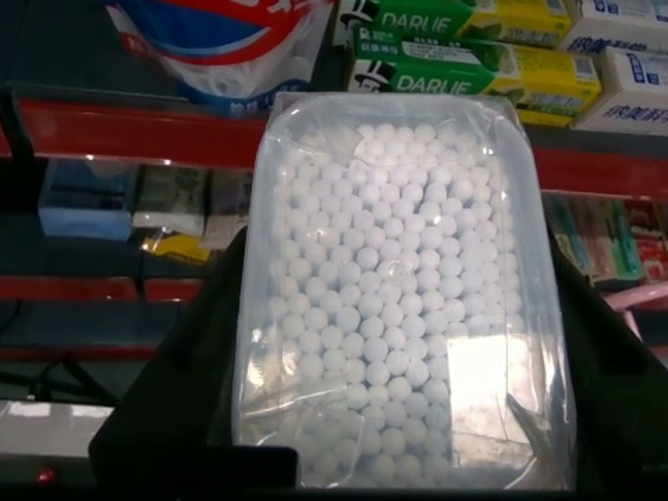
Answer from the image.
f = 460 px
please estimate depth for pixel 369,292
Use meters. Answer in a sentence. Relative to the camera, pixel 369,292 sits at a depth of 0.090 meters.
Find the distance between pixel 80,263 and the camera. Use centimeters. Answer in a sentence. The estimated depth of pixel 80,263 from the camera is 68.0 centimeters.
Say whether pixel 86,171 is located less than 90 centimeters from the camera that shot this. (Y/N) Y
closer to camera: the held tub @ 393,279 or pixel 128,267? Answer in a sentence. When the held tub @ 393,279 and pixel 128,267 are compared by distance to the camera, the closer is the held tub @ 393,279.
